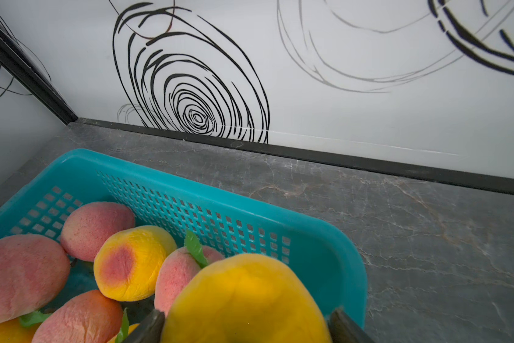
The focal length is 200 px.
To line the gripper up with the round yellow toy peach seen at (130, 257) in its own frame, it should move 4.4 inches left and 2.3 inches down.
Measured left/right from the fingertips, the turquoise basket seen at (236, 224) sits 0.4 inches left.
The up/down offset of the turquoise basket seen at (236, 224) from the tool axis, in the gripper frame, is 1.0 inches down.
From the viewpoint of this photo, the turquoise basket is 7.2 inches away.
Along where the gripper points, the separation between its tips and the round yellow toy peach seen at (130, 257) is 3.2 inches.
